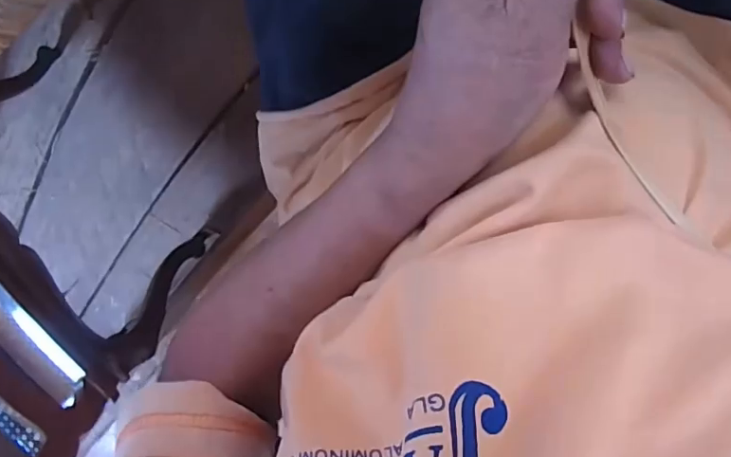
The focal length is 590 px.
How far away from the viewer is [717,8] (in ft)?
0.97

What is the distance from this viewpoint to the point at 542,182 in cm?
21.4

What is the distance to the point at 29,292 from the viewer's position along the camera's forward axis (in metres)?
0.74

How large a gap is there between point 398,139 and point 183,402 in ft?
0.48

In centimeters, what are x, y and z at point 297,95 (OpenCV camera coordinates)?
(-4.3, -8.2, 35.5)

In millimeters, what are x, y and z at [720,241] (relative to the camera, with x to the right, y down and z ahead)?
(147, 5, 212)

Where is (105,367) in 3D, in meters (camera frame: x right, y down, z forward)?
(-0.389, 0.196, 0.782)

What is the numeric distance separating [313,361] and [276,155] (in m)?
0.21

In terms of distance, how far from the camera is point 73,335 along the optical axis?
0.77 meters

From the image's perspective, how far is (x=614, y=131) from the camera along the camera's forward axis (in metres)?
0.23

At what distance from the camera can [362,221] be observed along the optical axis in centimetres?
24.4

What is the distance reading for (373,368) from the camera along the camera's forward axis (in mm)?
203

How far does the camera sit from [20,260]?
0.74 metres

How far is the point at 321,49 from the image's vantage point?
344mm
